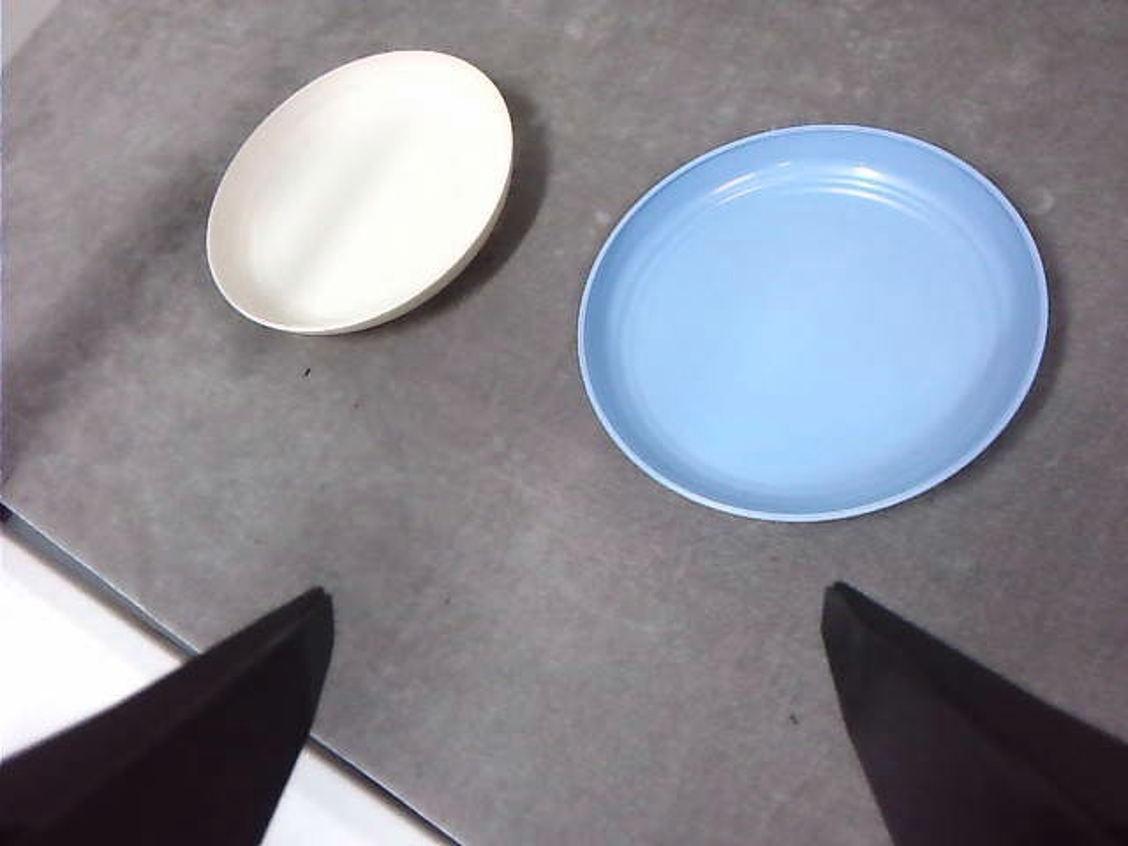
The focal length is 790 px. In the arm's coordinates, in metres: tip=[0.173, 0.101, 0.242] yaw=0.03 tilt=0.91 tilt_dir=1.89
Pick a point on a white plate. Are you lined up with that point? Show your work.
White plate: pixel (362, 194)
Going straight down, the gripper lands at: (768, 752)
Offset right in the picture ~ -0.212 m
Offset up in the picture ~ 0.323 m
Picture right, in the arm's axes = (cos(yaw), sin(yaw)) = (cos(0.03), sin(0.03)) = (1.000, 0.030)
Picture up, in the arm's axes = (-sin(yaw), cos(yaw)) = (-0.030, 1.000)
Move = offset right * picture right + offset up * picture up = -0.212 * (1.000, 0.030) + 0.323 * (-0.030, 1.000) = (-0.222, 0.317) m
Target = tip + move = (0.173, 0.101) + (-0.222, 0.317) = (-0.049, 0.418) m
Distance to move = sqrt((-0.222)**2 + 0.317**2) = 0.387 m
Lined up (within 0.02 m)? 0.387 >= 0.02, so no
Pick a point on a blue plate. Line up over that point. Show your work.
Blue plate: pixel (816, 309)
Going straight down, the gripper lands at: (768, 752)
Offset right in the picture ~ 0.043 m
Offset up in the picture ~ 0.191 m
Picture right, in the arm's axes = (cos(yaw), sin(yaw)) = (cos(0.03), sin(0.03)) = (1.000, 0.030)
Picture up, in the arm's axes = (-sin(yaw), cos(yaw)) = (-0.030, 1.000)
Move = offset right * picture right + offset up * picture up = 0.043 * (1.000, 0.030) + 0.191 * (-0.030, 1.000) = (0.037, 0.192) m
Target = tip + move = (0.173, 0.101) + (0.037, 0.192) = (0.210, 0.293) m
Distance to move = sqrt(0.037**2 + 0.192**2) = 0.196 m
Lined up already (within 0.02 m)? 0.196 >= 0.02, so no
